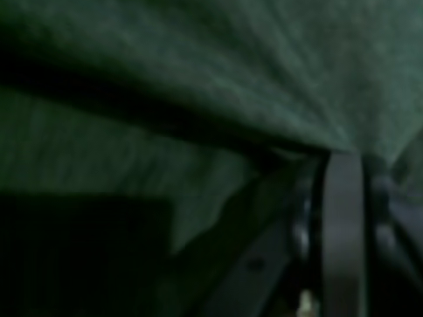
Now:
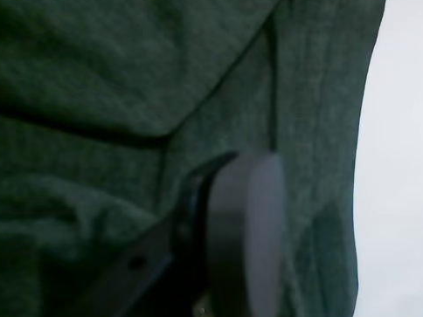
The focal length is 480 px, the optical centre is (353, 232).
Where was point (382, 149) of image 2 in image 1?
out of view
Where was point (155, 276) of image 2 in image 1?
on the gripper
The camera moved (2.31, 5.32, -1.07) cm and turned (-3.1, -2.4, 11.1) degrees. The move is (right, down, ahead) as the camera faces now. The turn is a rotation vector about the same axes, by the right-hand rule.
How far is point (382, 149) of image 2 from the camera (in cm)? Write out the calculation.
In image 1: out of view, so can't triangulate
Depth by eye ≈ 18.4 cm
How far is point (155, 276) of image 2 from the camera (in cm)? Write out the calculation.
In image 1: it moves with the camera, so can't triangulate
Depth by eye ≈ 7.7 cm
